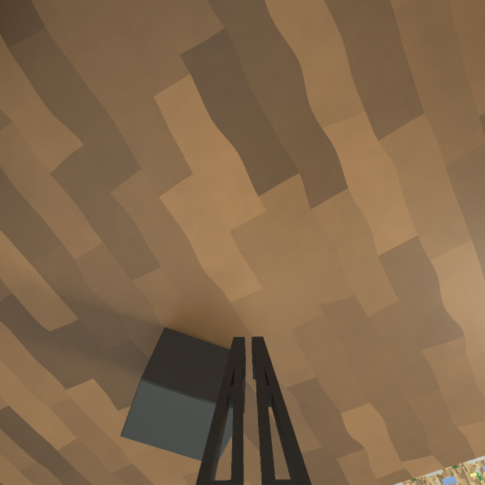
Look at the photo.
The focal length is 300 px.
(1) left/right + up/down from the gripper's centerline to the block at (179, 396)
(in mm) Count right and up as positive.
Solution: [-35, -50]
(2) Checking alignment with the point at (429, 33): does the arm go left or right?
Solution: right
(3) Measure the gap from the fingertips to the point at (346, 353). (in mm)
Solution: 110
